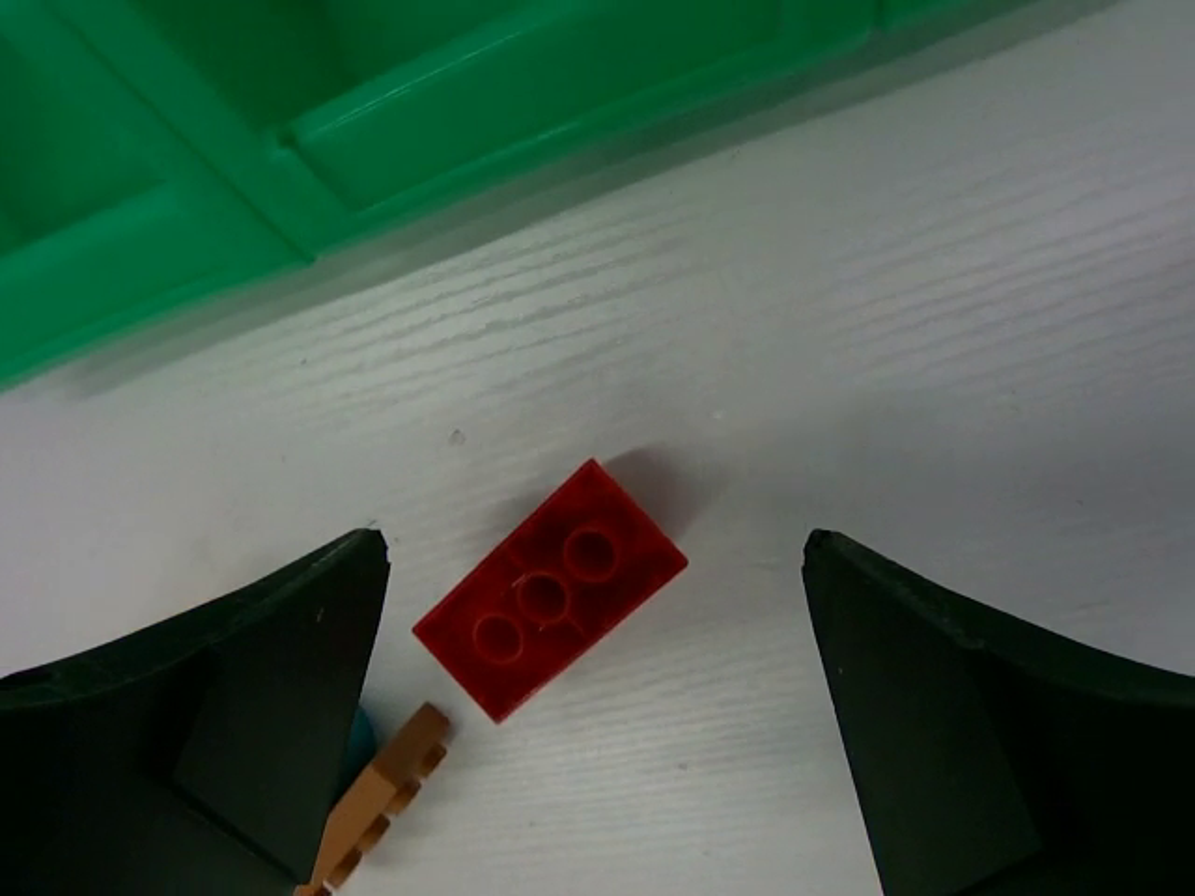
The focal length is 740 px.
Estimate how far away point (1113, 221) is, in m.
0.148
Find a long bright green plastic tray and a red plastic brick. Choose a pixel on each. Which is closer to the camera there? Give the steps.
Long bright green plastic tray: at (196, 144), depth ≈ 13.3 cm
Red plastic brick: at (587, 559), depth ≈ 16.6 cm
Depths: 13.3 < 16.6
Answer: long bright green plastic tray
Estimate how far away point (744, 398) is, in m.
0.171
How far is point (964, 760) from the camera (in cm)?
8.4
